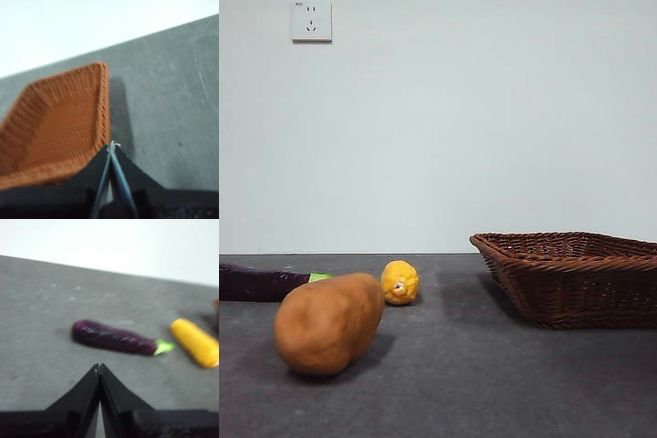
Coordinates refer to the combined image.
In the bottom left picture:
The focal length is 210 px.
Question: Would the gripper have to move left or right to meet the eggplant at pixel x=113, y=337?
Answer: right

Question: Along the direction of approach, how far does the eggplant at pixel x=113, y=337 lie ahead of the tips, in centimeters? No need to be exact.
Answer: 20

